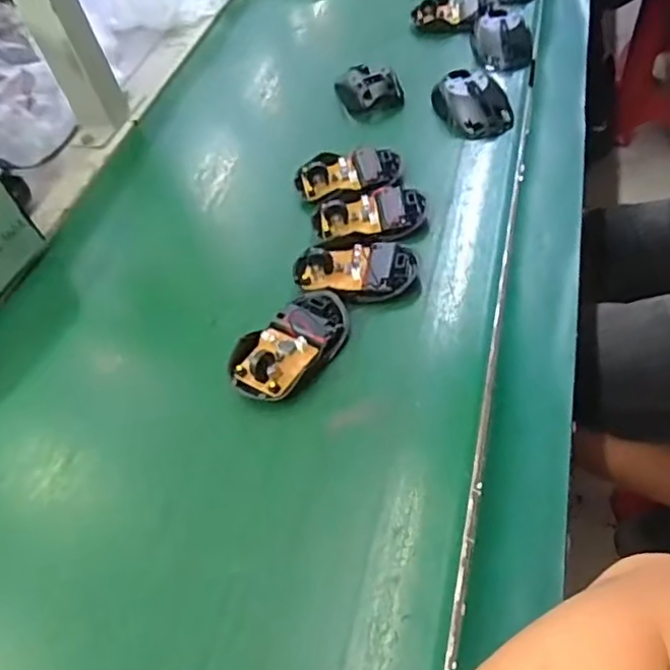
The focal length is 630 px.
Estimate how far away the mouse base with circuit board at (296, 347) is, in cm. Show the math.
Opposite edges: (237, 389), (346, 309)
Actual size ≈ 9.5 cm
Size in the image = sqrt((346 - 237)^2 + (389 - 309)^2) = 135 px
Distance = focal length * actual size / size in the image = 630 * 9.5 / 135 = 44.3 cm
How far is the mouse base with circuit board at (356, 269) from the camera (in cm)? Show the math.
Opposite edges: (294, 279), (419, 269)
Actual size ≈ 9.5 cm
Size in the image = sqrt((419 - 294)^2 + (279 - 269)^2) = 125 px
Distance = focal length * actual size / size in the image = 630 * 9.5 / 125 = 47.9 cm
